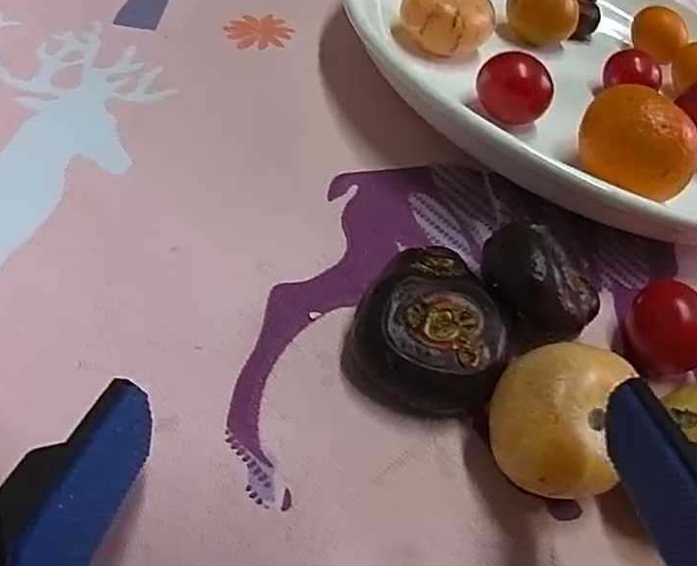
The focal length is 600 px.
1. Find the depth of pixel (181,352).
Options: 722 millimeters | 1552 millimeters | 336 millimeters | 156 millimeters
156 millimeters
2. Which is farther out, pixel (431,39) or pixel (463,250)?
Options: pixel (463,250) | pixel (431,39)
pixel (431,39)
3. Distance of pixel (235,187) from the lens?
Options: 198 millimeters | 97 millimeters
198 millimeters
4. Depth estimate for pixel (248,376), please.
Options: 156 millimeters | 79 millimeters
156 millimeters
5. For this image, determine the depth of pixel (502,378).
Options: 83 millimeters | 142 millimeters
142 millimeters
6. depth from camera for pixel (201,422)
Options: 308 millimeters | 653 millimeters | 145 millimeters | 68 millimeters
145 millimeters
